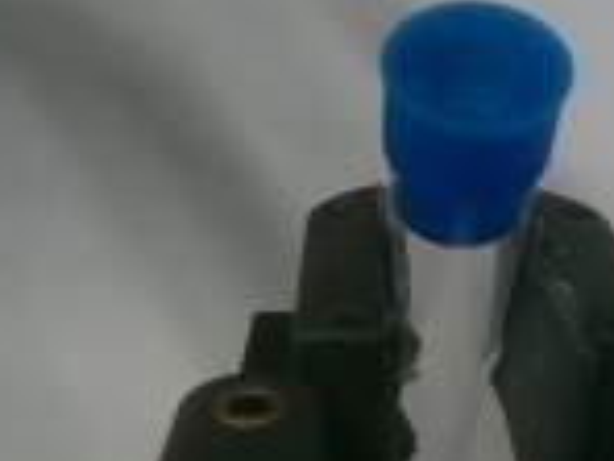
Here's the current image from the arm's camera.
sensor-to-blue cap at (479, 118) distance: 0.065 metres.
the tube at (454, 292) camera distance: 0.082 metres.
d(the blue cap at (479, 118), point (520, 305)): 0.031 metres.
